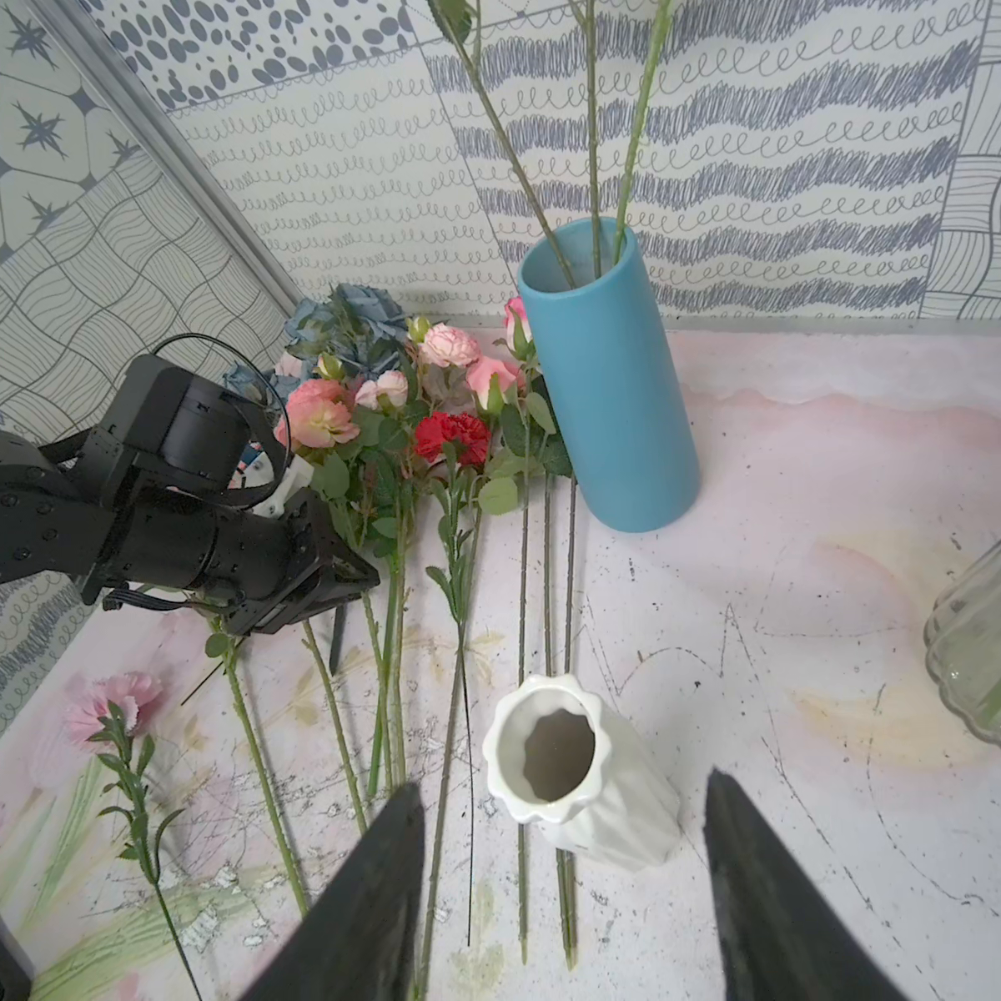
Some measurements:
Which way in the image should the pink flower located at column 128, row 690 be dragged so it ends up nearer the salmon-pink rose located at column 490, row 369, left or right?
right
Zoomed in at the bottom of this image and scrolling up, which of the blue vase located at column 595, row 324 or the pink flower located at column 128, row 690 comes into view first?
the pink flower
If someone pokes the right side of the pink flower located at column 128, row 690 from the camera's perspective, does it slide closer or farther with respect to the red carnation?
farther
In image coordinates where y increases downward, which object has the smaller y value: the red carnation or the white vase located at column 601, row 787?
the red carnation
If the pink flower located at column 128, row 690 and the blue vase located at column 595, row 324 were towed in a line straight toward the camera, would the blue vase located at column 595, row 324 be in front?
yes
